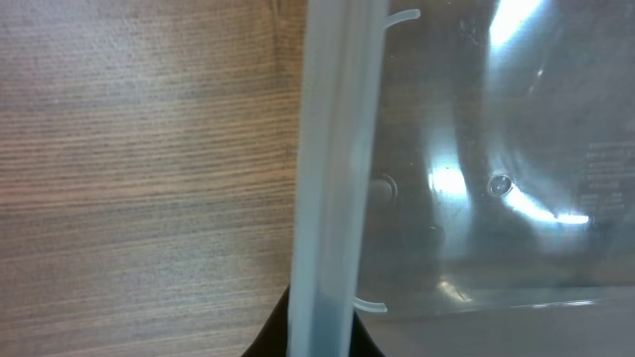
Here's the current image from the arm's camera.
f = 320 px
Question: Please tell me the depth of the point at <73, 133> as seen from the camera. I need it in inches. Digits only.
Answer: 6.0

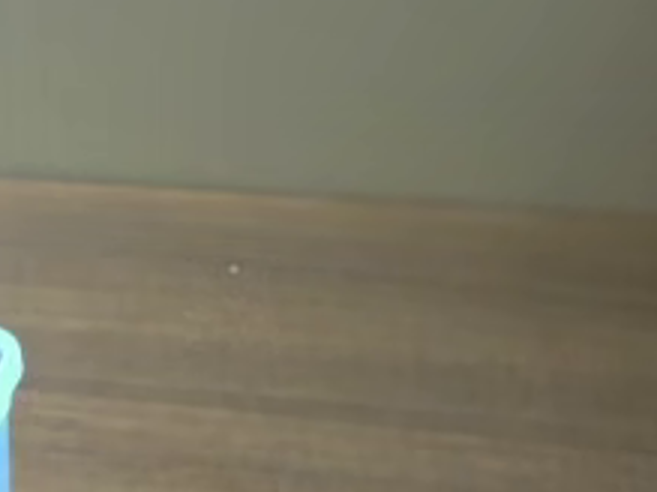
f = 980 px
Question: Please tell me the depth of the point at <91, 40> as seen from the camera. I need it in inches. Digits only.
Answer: 23.4

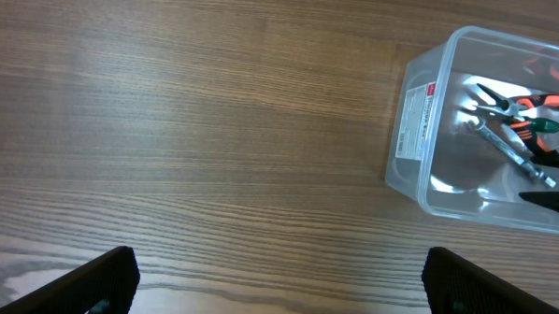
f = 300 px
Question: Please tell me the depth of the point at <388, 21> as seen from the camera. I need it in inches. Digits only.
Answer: 14.5

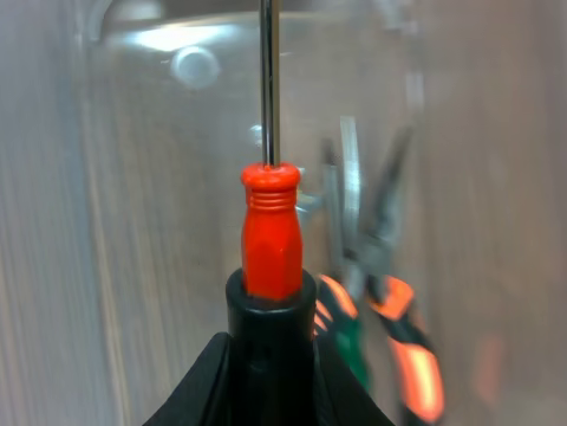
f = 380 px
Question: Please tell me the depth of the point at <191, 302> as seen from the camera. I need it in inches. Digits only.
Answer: 7.2

